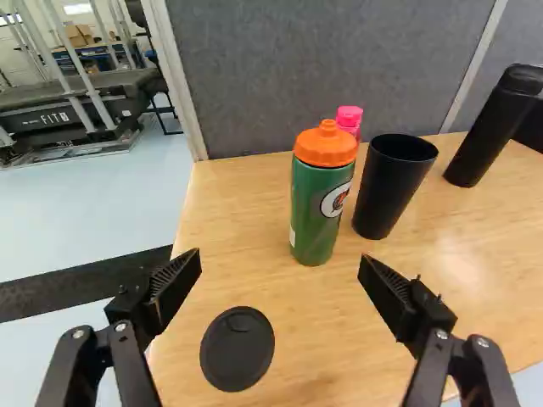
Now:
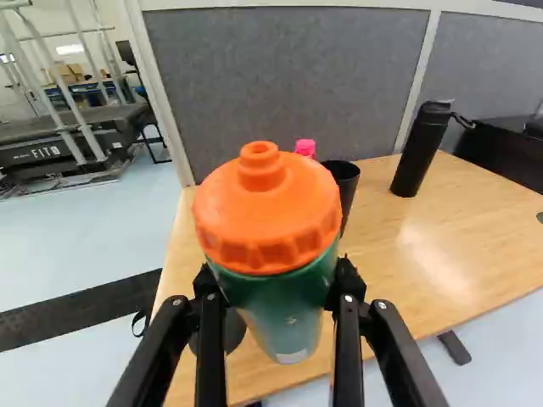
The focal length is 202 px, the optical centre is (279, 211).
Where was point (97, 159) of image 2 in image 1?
[107, 128]
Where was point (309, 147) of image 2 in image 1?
[354, 116]
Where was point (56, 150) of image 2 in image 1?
[65, 116]
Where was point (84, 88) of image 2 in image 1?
[93, 52]
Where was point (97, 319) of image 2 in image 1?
[106, 292]
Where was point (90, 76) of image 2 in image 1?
[99, 39]
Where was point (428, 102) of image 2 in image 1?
[516, 64]
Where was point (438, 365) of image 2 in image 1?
hidden
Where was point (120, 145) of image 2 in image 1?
[130, 113]
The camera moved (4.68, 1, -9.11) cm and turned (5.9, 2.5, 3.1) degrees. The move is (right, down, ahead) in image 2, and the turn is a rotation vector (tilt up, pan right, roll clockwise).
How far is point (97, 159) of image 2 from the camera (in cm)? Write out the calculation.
Match in image 1: (107, 128)
Lens distortion: small
Corrected for the turn = (107, 128) rotated by (-5.9, -2.5, -3.1) degrees = (94, 158)
Parallax in x = 94 - 97 = -3 px, too small to triangulate
Depth ~ 207.0 cm
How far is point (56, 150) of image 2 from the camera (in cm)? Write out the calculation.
Match in image 1: (65, 116)
Lens distortion: too large to triangulate
Depth ~ 198.5 cm
